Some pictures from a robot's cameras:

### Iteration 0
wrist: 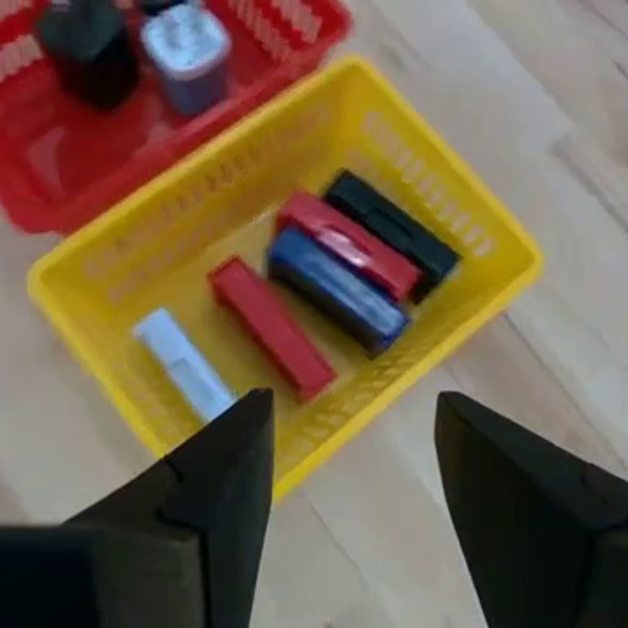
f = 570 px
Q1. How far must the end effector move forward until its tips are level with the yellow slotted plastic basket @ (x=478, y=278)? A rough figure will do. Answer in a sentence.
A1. Ignoring sideways offset, the yellow slotted plastic basket @ (x=478, y=278) is ahead of the fingertips along the approach axis by 128 millimeters.

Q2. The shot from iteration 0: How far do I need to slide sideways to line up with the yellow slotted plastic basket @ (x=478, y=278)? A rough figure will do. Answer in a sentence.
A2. Relative to the jaws, the side-to-side position of the yellow slotted plastic basket @ (x=478, y=278) is 60 millimeters right.


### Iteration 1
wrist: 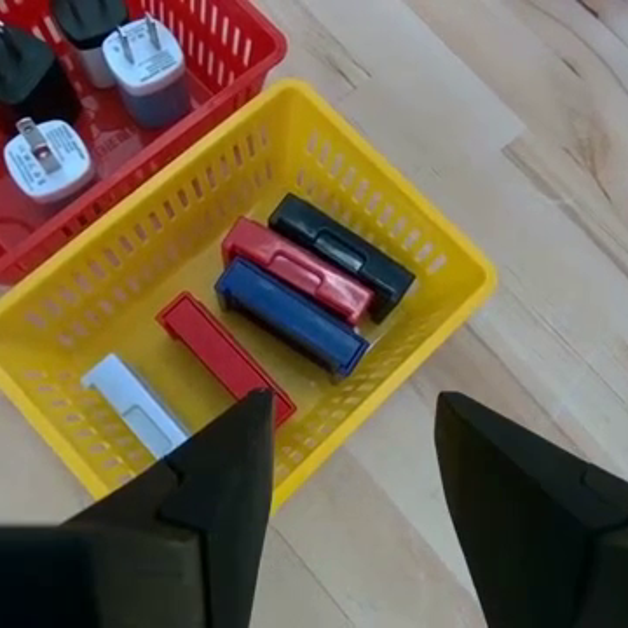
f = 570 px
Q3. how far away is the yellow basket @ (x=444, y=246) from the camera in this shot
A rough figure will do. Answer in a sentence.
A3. Along the camera's viewing axis, the yellow basket @ (x=444, y=246) is 214 millimeters out.


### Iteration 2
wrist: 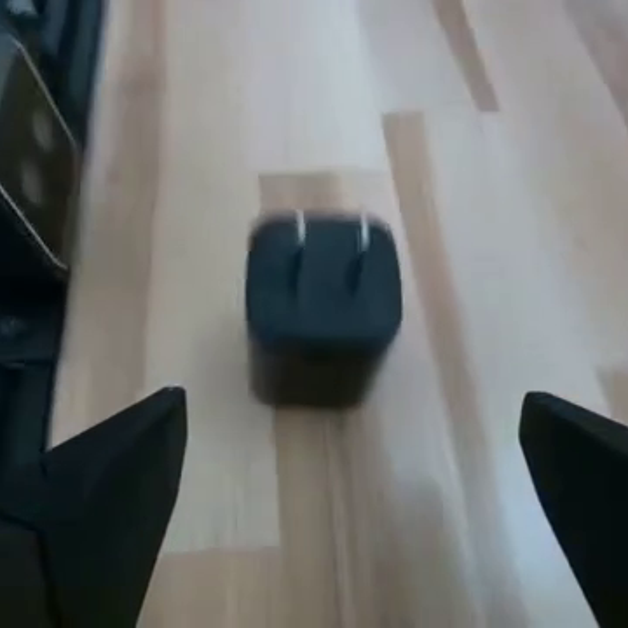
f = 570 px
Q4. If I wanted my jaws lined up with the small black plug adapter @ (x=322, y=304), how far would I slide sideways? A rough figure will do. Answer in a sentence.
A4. The side offset from the fingertips to the small black plug adapter @ (x=322, y=304) works out to 7 millimeters left.


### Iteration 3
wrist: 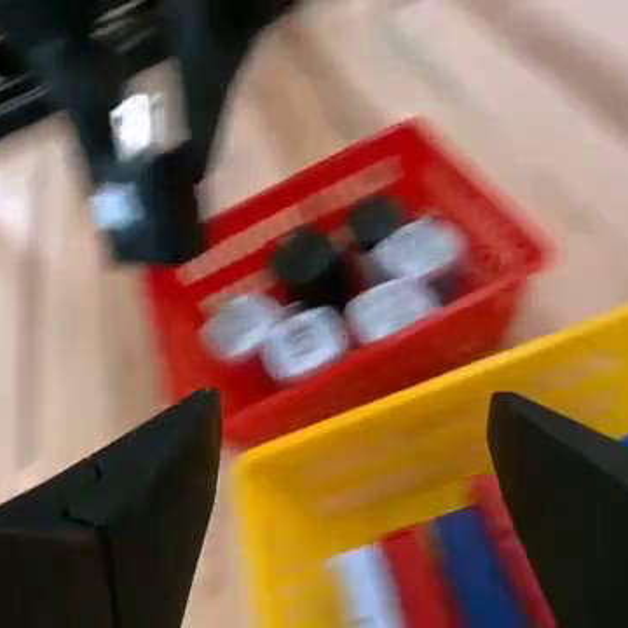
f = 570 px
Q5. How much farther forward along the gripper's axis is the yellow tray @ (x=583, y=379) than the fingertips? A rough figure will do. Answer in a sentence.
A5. In the pointing direction, the distance still to close between the jaws and the yellow tray @ (x=583, y=379) is 79 millimeters.

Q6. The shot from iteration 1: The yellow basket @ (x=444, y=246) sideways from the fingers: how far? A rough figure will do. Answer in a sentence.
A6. The side-to-side move that centers the gripper on the yellow basket @ (x=444, y=246) is 41 millimeters right.

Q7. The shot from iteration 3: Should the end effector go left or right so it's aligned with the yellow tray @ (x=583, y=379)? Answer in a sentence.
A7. To center on the yellow tray @ (x=583, y=379), the arm must translate right.

